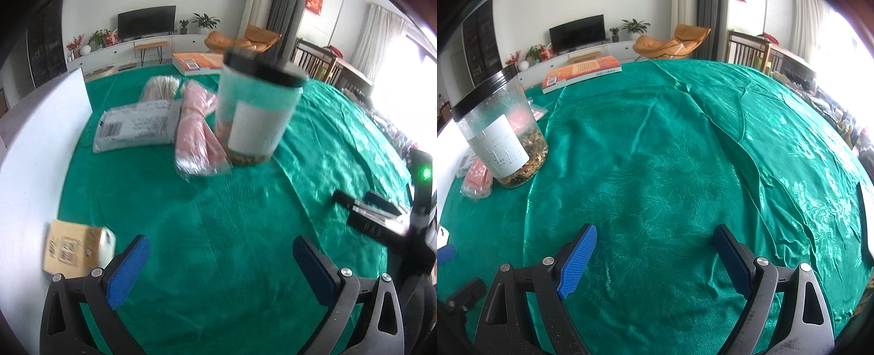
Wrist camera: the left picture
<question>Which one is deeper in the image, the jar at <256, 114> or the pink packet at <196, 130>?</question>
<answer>My answer is the pink packet.</answer>
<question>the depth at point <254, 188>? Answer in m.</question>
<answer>0.181 m from the camera.</answer>
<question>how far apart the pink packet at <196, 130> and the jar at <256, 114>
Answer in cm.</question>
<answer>Estimated: 6.8 cm.</answer>
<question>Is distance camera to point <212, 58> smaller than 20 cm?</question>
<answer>No</answer>
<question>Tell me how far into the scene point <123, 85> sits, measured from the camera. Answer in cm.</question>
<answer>28.8 cm or so.</answer>
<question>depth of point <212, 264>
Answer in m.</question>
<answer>It's about 0.131 m away.</answer>
